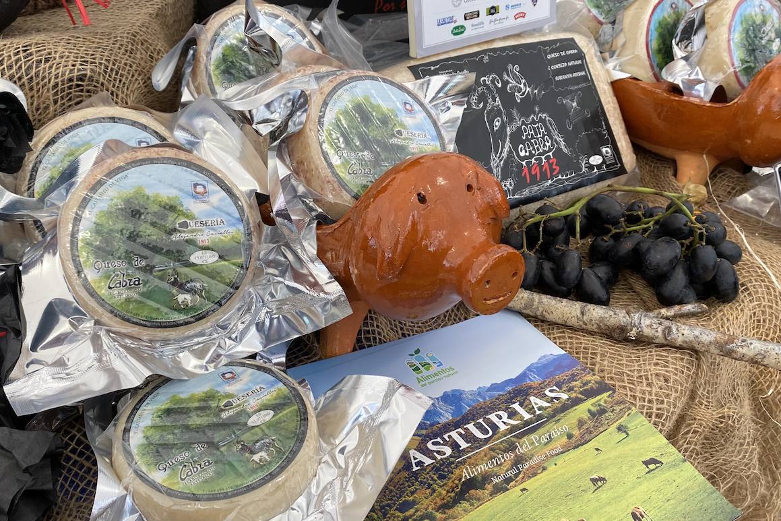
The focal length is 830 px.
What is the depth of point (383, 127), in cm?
54.1
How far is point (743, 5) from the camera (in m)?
0.736
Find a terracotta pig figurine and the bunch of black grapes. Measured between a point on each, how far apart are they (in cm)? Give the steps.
Terracotta pig figurine: pixel (421, 245), depth ≈ 46.6 cm
Bunch of black grapes: pixel (628, 247), depth ≈ 62.9 cm
Offset in the image plane ≈ 17.1 cm
Depth offset = 62.9 - 46.6 = 16.3 cm
Distance = √(offset in the image plane² + depth offset²) = √(17.1² + 16.3²) = 23.6 cm
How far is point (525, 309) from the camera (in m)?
0.601
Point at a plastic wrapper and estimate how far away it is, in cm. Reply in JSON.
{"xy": [158, 267], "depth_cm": 47.5}
